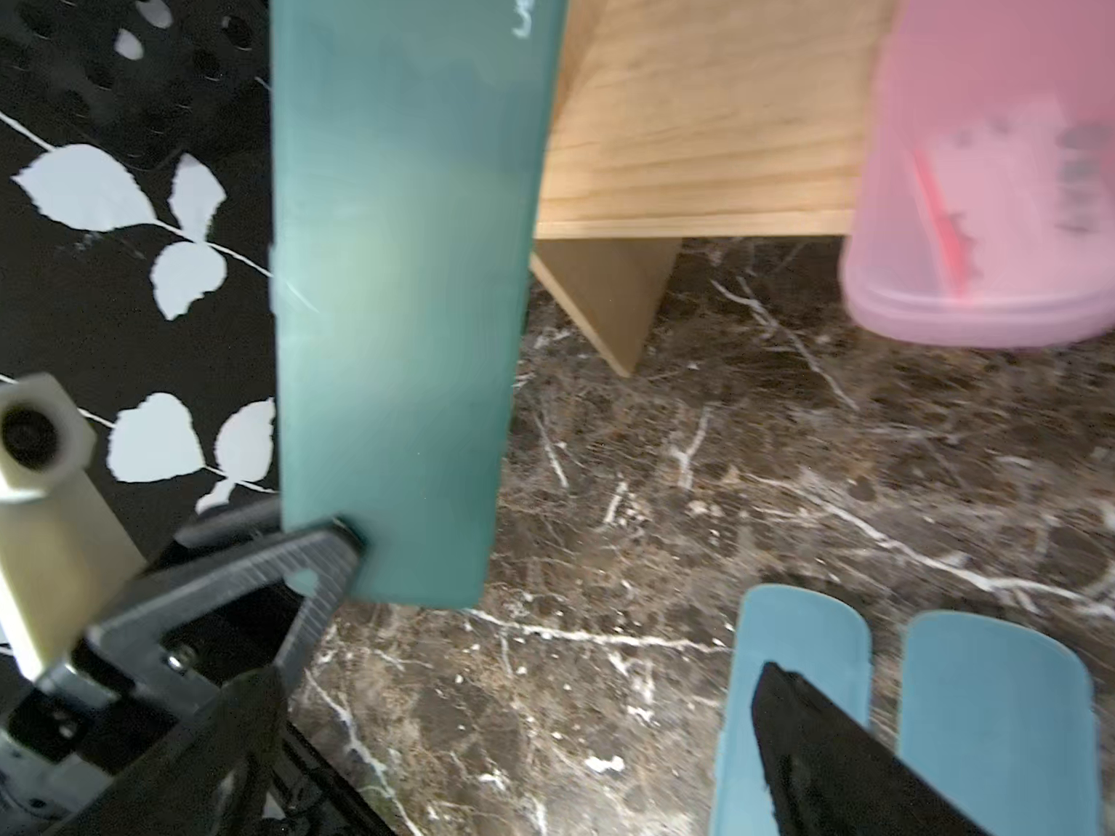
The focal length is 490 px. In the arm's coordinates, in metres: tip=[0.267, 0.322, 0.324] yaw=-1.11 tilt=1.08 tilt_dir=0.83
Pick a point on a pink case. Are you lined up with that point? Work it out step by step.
Pink case: pixel (1010, 243)
Where the gripper would land, going straight down: (781, 701)
Gap right in the picture ~ 0.124 m
Gap up in the picture ~ 0.113 m
Picture right, in the arm's axes = (cos(yaw), sin(yaw)) = (cos(-1.11), sin(-1.11)) = (0.445, -0.896)
Picture up, in the arm's axes = (-sin(yaw), cos(yaw)) = (0.896, 0.445)
Move = gap right * picture right + gap up * picture up = 0.124 * (0.445, -0.896) + 0.113 * (0.896, 0.445) = (0.156, -0.061) m
Target = tip + move = (0.267, 0.322) + (0.156, -0.061) = (0.423, 0.261) m
Length of the move = sqrt(0.156**2 + (-0.061)**2) = 0.168 m
Lined up (within 0.02 m)? 0.168 >= 0.02, so no
